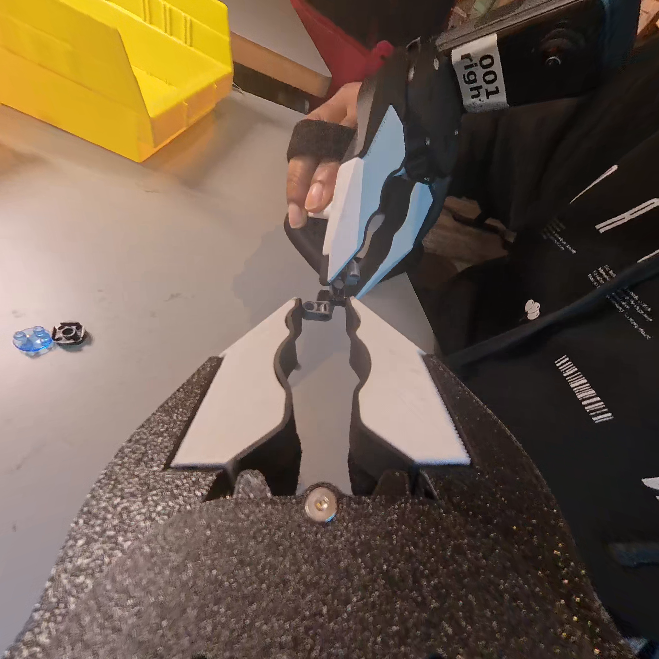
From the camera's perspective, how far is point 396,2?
0.868m

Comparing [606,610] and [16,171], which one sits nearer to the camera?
[606,610]

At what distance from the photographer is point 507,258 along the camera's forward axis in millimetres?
271

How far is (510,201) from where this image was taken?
298 millimetres

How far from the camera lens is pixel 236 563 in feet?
0.146

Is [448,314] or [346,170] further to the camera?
[448,314]

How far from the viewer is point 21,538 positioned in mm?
121

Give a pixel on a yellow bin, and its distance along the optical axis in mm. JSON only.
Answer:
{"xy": [125, 71], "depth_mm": 208}

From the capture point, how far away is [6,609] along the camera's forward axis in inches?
4.32

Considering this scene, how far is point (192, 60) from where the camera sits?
0.347 meters

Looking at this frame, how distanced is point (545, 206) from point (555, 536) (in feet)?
0.953

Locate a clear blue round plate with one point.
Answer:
(32, 340)

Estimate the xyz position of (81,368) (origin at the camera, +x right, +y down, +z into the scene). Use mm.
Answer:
(-146, 23, 163)

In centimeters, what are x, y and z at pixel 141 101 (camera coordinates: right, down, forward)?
(-15.2, -18.4, 22.3)

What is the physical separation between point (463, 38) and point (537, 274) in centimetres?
16.7

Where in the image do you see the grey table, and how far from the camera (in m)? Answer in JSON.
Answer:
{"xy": [142, 249], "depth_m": 0.222}

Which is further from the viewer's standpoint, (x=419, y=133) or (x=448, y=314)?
(x=448, y=314)

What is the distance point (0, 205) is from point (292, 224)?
8.33 inches

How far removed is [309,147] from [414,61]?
72 millimetres

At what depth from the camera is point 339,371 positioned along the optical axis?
23.2 centimetres
